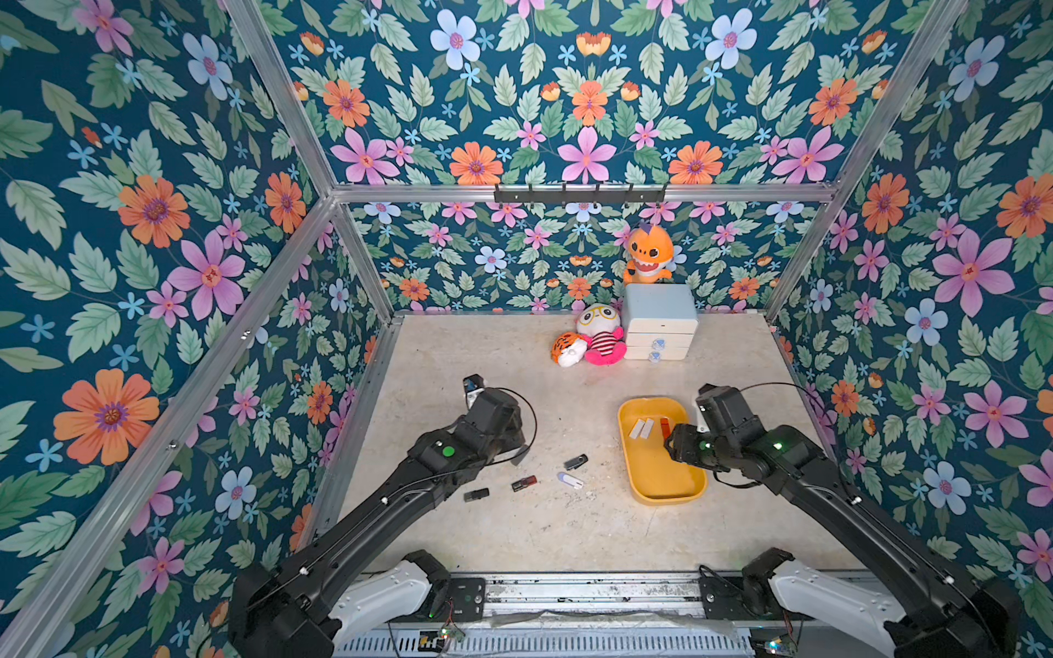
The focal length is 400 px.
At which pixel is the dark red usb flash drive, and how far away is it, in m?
(522, 483), 0.891 m
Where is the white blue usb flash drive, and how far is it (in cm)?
(566, 478), 89.7 cm
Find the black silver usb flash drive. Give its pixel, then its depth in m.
(576, 461), 0.923 m
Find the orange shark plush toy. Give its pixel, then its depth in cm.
(650, 252), 98.3 cm
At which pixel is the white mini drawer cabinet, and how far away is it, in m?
(661, 318), 1.006 m
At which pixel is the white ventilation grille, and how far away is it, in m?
(460, 643), 0.712 m
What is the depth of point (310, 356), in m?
0.917
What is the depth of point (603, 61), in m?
0.754
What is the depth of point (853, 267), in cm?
93.2
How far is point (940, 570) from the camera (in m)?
0.413
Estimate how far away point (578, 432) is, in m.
0.978
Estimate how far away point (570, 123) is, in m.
0.849
